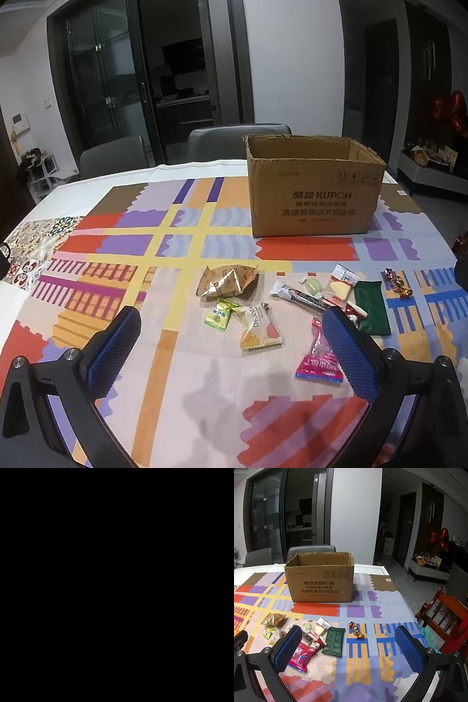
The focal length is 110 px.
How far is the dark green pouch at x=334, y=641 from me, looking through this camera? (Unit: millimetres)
281 millimeters.
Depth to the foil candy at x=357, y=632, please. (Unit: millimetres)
308 millimeters.
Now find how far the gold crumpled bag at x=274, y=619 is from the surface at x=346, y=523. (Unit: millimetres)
1334 millimeters.
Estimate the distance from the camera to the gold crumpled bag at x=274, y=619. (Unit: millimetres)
282 millimeters.
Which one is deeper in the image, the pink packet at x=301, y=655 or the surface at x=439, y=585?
The surface at x=439, y=585.
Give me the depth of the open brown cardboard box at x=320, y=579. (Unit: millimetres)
360 millimeters.
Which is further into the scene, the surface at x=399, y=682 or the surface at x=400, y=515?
The surface at x=400, y=515.
